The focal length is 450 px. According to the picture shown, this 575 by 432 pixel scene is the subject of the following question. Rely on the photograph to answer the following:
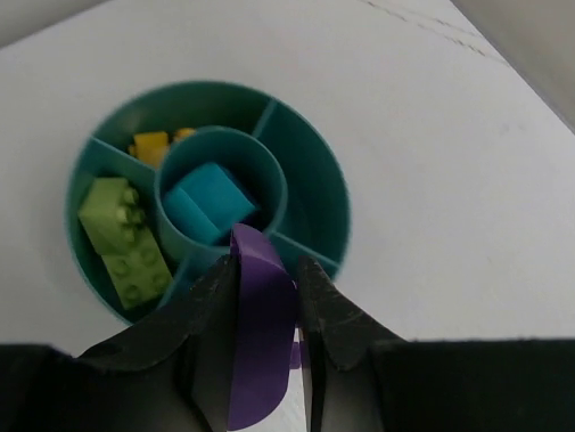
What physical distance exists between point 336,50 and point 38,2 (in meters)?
0.24

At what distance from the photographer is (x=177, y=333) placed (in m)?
0.08

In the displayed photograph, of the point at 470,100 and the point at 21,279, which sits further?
the point at 470,100

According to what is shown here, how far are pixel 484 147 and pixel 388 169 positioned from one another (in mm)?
104

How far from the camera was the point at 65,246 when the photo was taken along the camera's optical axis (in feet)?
0.96

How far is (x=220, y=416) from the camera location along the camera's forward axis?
0.11 m

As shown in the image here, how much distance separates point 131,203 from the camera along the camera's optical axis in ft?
0.83

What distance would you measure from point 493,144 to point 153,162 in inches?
12.31

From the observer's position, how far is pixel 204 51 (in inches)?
14.43

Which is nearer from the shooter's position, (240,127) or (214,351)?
(214,351)

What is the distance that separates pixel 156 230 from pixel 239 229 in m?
0.11

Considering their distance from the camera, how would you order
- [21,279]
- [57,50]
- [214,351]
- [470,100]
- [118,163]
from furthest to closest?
[470,100]
[57,50]
[21,279]
[118,163]
[214,351]

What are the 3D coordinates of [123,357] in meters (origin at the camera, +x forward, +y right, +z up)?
(0.068, -0.025, -0.022)

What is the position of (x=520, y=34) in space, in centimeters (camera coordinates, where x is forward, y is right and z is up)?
(45.4, 23.9, 18.5)

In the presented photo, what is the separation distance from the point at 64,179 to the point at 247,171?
149 millimetres

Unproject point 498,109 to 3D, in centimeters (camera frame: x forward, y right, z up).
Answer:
(42.7, 20.2, 10.2)

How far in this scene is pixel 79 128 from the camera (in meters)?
0.32

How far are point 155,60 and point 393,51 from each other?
8.52 inches

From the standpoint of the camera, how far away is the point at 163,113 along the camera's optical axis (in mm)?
264

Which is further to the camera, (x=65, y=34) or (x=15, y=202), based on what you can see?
(x=65, y=34)

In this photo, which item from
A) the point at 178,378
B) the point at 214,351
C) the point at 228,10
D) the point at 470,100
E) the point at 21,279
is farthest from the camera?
the point at 470,100

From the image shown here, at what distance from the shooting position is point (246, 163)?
9.33 inches

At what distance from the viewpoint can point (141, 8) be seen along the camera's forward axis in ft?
1.20
